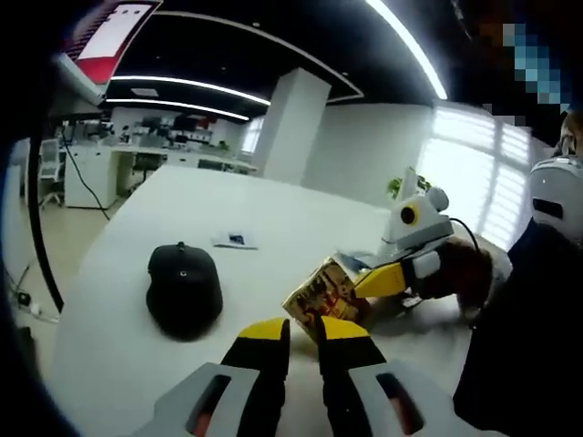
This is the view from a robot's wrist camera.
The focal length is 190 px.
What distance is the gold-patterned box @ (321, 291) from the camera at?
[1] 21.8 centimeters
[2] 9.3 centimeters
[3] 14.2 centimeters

3

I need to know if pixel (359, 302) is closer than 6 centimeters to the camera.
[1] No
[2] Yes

1

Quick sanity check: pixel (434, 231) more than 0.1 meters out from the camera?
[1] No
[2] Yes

2

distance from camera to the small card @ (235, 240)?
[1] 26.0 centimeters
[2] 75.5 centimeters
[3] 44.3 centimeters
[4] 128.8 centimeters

1

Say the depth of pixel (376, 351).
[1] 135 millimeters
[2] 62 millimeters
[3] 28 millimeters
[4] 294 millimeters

2

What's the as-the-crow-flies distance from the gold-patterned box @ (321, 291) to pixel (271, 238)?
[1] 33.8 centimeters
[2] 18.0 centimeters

2

